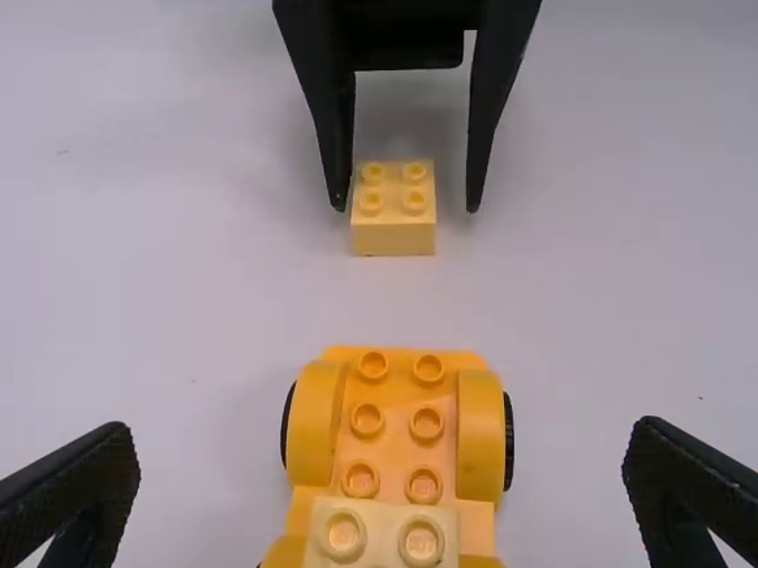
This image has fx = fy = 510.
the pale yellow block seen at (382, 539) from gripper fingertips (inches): 1.1
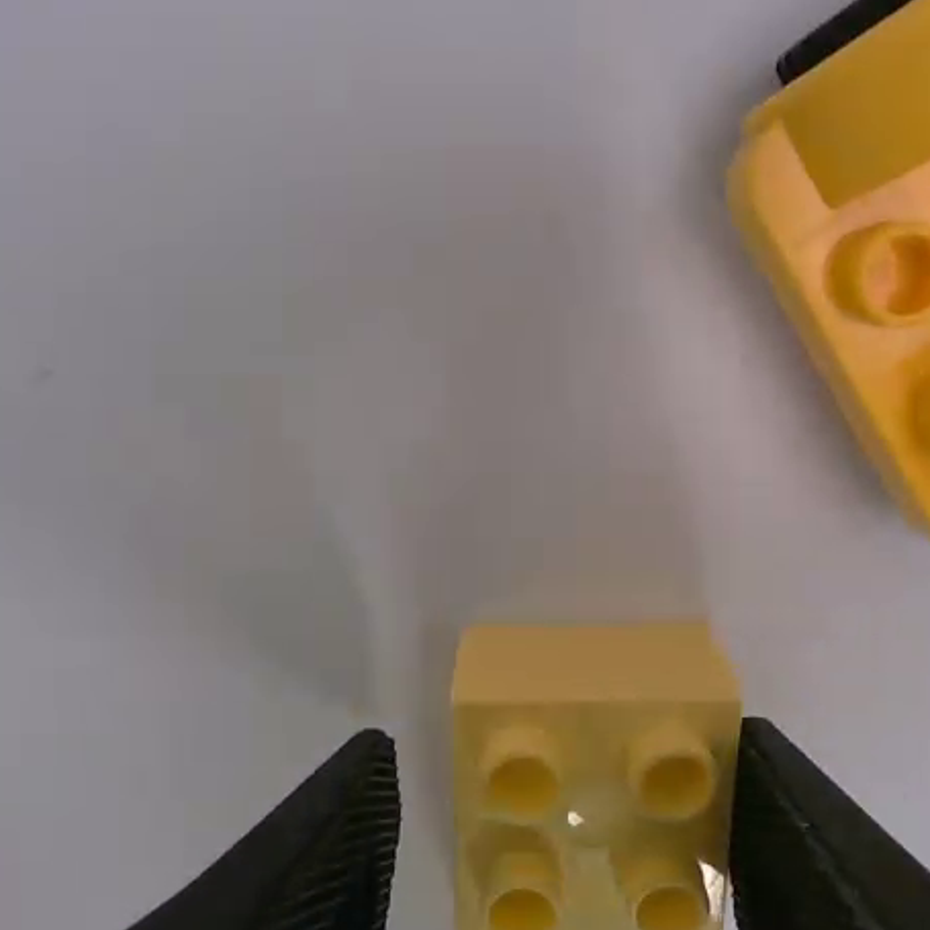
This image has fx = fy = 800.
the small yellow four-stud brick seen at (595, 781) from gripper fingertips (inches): 0.4
